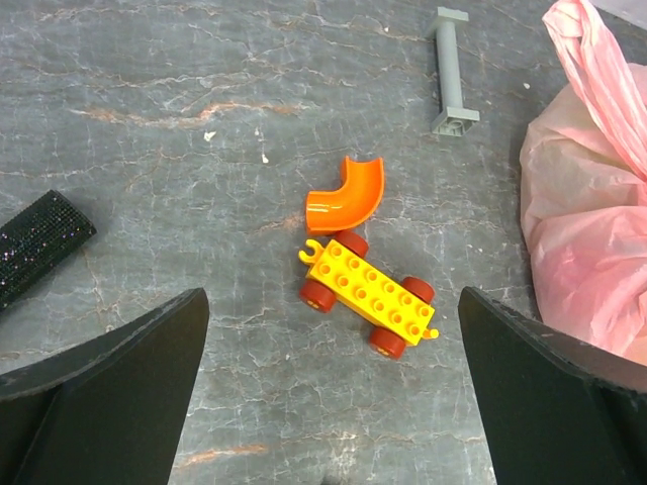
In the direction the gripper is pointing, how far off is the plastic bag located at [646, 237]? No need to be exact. 0.11 m
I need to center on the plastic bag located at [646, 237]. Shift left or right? Right
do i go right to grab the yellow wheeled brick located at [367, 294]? Yes
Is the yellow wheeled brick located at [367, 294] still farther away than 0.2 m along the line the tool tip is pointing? No
